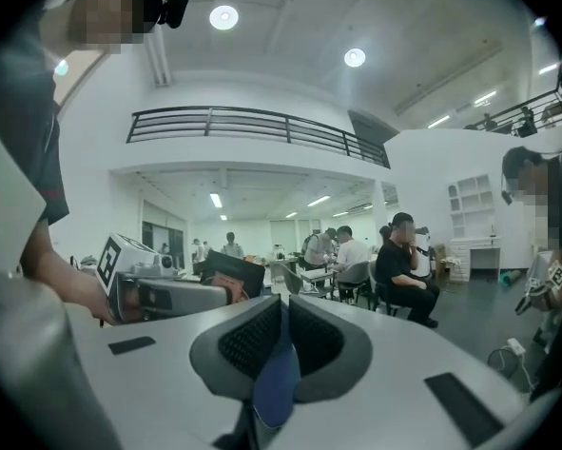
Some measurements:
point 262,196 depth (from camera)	15.4 ft.
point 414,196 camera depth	10.3 ft.
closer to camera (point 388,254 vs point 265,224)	Point 388,254.
